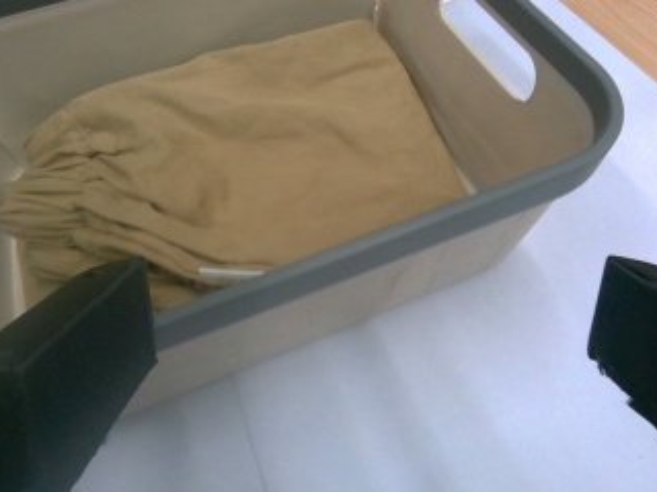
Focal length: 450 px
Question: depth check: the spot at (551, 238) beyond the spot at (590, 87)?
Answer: Yes

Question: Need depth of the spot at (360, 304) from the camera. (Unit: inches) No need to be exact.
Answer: It's about 7 inches away.

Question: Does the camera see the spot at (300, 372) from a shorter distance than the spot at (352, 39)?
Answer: Yes

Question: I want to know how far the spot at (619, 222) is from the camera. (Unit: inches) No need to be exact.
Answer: The depth is 9 inches.

